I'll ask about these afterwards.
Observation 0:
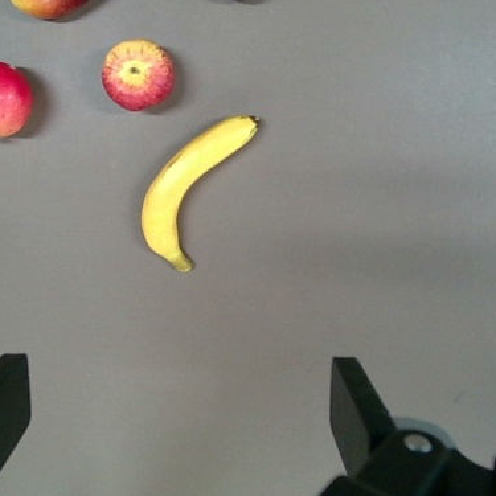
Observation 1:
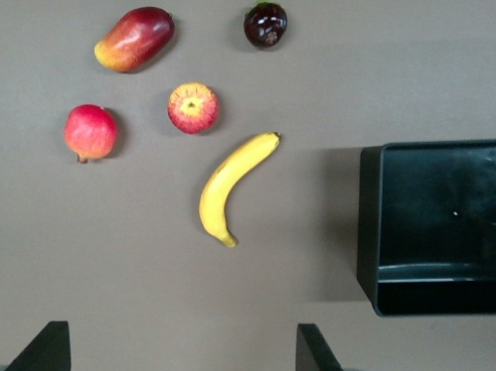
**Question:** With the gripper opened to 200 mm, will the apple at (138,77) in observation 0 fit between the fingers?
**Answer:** Yes

